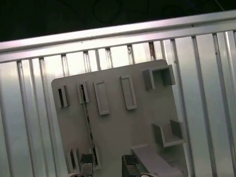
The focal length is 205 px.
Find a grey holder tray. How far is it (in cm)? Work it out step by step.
Position in the image: (137, 129)
Edge pixels: (62, 141), (177, 118)
Span in the image = √((177 − 62)² + (141 − 118)²) = 117 px
Real span ≈ 20.6 cm
Depth = focal length × real span / span in the image = 205 × 20.6 / 117 = 36.1 cm
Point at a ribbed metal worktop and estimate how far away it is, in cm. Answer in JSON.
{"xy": [9, 113], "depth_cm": 36.1}
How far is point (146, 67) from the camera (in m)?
0.361
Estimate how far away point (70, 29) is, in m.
1.180
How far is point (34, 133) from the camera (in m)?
0.361
